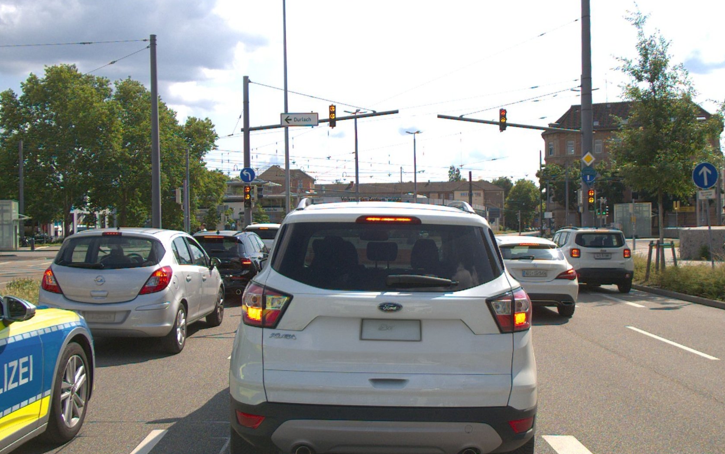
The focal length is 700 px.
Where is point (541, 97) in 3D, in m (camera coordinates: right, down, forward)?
(7.25, -5.02, 28.51)

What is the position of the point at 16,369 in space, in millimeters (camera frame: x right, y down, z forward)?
(-1998, 781, 4025)

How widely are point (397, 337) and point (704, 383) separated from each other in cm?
506

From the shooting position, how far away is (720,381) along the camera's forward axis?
734 centimetres

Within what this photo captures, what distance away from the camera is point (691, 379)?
293 inches

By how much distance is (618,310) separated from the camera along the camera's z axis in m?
13.8

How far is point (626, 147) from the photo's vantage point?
68.4ft

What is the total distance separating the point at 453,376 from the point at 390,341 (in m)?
0.36

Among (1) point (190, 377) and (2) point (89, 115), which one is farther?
(2) point (89, 115)

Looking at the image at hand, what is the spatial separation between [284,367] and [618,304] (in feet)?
42.9

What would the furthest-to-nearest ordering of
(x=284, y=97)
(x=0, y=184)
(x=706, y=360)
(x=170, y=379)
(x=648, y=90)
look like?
(x=0, y=184) > (x=284, y=97) > (x=648, y=90) > (x=706, y=360) > (x=170, y=379)

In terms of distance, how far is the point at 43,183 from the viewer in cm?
7880

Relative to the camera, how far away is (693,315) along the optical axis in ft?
42.7

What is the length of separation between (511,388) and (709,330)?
8904 mm

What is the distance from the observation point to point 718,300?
15.0m

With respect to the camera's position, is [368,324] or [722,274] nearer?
[368,324]

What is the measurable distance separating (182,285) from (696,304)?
1150 centimetres

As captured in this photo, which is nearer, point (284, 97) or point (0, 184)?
point (284, 97)

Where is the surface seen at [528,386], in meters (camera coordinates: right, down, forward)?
(0.87, 0.79, 3.66)

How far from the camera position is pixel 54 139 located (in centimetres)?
7904

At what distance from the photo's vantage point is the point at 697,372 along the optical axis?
785 centimetres

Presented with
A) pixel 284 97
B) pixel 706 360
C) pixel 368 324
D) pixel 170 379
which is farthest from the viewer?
pixel 284 97

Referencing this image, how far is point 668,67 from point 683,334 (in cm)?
1171
